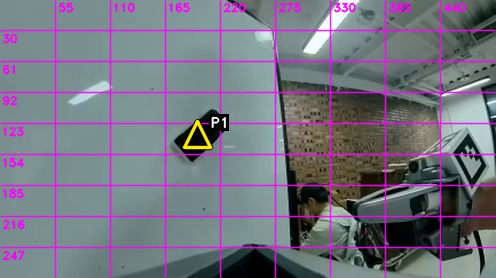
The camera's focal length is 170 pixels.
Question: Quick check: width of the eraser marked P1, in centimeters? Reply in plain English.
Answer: Roughly 5.5 cm.

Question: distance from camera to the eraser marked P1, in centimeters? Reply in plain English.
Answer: That's 32.8 cm.

